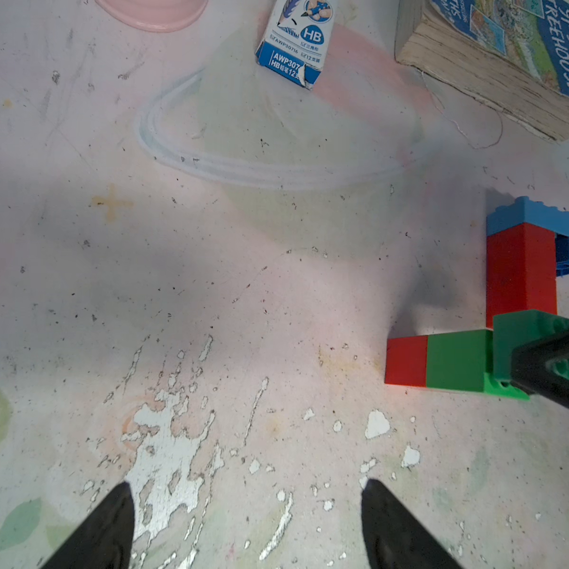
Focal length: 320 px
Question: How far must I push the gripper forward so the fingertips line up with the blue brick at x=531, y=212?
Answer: Roughly 197 millimetres.

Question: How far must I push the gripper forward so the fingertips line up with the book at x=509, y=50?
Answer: Roughly 269 millimetres.

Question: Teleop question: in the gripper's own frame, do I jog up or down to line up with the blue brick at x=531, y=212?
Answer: For pointing at the blue brick at x=531, y=212, the required vertical shift in the tool frame is up.

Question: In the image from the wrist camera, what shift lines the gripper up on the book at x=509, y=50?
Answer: Translate 221 millimetres to the right and 145 millimetres up.

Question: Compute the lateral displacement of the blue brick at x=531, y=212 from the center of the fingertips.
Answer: That's 228 millimetres to the right.

